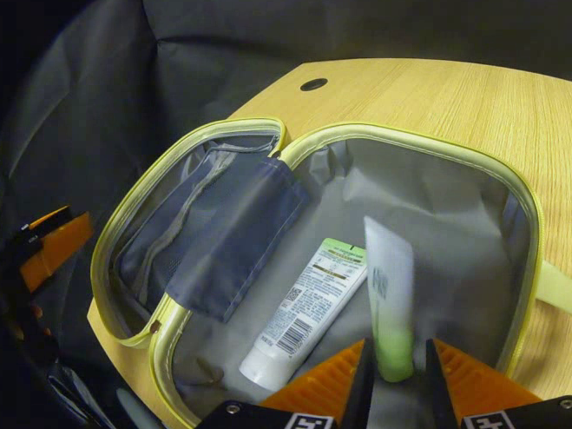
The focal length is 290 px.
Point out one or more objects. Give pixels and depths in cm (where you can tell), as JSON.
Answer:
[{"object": "pale yellow suitcase", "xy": [443, 151], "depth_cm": 19.3}, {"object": "mesh pocket", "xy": [184, 226]}]

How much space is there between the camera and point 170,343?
183mm

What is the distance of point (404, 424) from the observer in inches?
4.89

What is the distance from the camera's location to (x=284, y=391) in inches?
3.65

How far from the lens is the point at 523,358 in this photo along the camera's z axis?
12.8 centimetres

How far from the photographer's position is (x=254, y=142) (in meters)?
0.336

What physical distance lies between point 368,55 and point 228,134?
1.313 feet

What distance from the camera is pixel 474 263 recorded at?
0.177 metres

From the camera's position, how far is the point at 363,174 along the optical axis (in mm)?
271

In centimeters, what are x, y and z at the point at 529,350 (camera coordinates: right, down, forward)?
(16.9, 11.3, 12.9)

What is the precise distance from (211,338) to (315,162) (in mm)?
201

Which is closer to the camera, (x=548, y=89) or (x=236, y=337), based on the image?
(x=236, y=337)

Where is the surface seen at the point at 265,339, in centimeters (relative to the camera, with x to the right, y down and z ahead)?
(-2.2, 10.4, 19.8)

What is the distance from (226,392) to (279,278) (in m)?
0.125

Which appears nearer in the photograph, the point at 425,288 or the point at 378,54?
the point at 425,288

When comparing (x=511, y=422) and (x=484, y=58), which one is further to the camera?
(x=484, y=58)

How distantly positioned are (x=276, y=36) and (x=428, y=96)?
440mm

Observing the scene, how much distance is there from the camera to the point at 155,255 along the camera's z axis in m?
0.306
